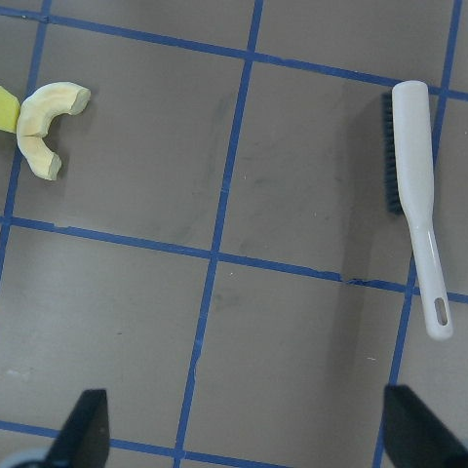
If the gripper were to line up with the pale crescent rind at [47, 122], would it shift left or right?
Easy: left.

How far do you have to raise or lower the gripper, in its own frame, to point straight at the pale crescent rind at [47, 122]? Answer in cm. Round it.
It's 15 centimeters up in the gripper's frame.

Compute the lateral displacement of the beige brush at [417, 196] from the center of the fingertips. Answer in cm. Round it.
For the beige brush at [417, 196]: 21 centimeters right.

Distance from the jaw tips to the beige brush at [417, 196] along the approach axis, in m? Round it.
0.34 meters from the fingertips.

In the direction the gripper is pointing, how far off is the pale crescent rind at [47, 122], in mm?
About 366 millimeters along the axis.

